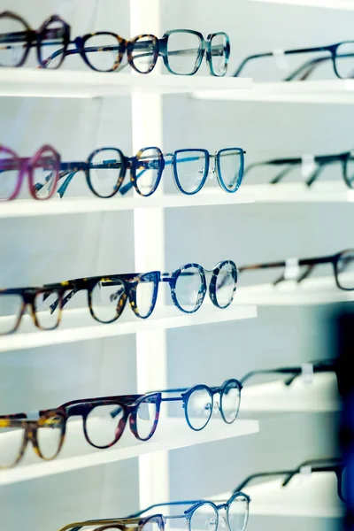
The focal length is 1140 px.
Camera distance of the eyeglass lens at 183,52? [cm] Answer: 124.9cm
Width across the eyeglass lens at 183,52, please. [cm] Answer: 4.7cm
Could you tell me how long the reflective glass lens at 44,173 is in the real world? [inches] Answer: 2.1in
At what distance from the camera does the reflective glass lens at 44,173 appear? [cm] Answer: 114.6cm
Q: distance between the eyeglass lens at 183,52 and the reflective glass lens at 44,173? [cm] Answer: 22.3cm
